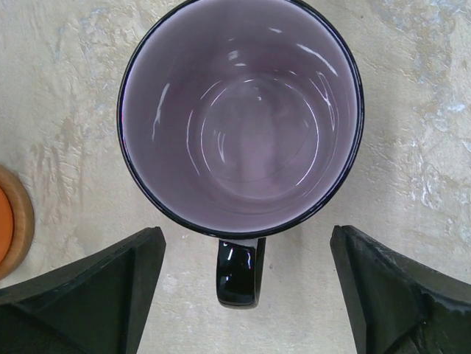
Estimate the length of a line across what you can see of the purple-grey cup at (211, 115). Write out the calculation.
Physical span ≈ 8.5 cm
Edge pixels: (131, 59), (328, 199)
Span in pixels = √((328 - 131)² + (199 - 59)²) = 242 px
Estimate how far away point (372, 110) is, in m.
0.198
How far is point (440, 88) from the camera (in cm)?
19.4
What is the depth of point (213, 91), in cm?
16.7
